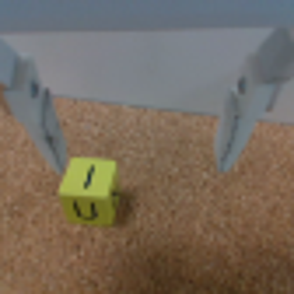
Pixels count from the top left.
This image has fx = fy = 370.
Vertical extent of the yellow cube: 4 cm
